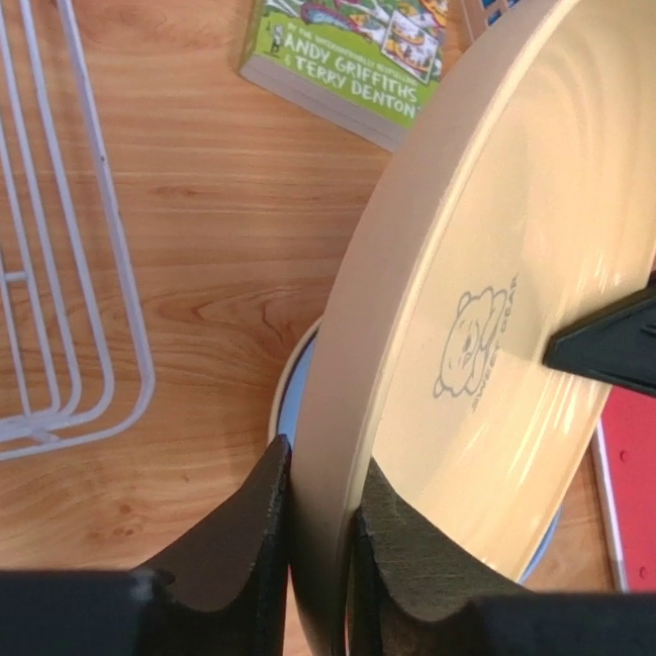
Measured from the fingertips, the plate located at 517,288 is 3.7 in away.
